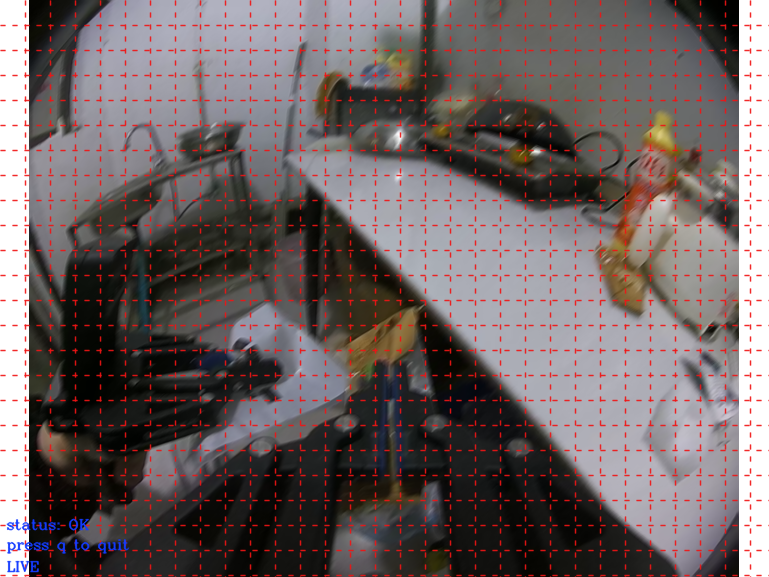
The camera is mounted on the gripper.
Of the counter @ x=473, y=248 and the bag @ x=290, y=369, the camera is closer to the bag.
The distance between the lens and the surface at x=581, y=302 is 0.215 m.
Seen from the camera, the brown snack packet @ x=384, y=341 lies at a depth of 0.145 m.
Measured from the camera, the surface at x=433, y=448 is 0.071 m away.
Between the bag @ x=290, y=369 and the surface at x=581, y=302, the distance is 0.272 m.
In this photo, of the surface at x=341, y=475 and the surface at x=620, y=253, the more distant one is the surface at x=620, y=253.
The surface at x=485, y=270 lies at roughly 0.245 m from the camera.
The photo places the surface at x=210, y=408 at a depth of 0.122 m.
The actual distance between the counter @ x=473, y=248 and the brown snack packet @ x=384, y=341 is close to 0.177 m.
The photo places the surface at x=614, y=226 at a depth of 0.376 m.
